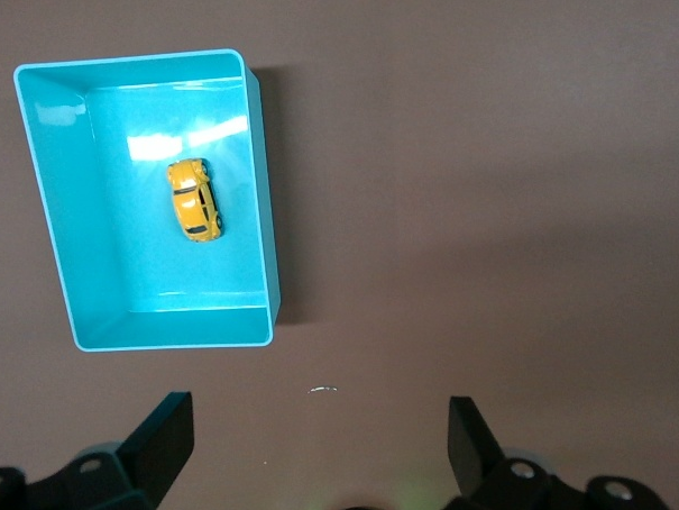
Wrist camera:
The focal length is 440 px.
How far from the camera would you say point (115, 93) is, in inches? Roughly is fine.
around 21 in

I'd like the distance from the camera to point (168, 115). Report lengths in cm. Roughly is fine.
around 55 cm

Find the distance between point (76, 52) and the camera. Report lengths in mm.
around 537 mm

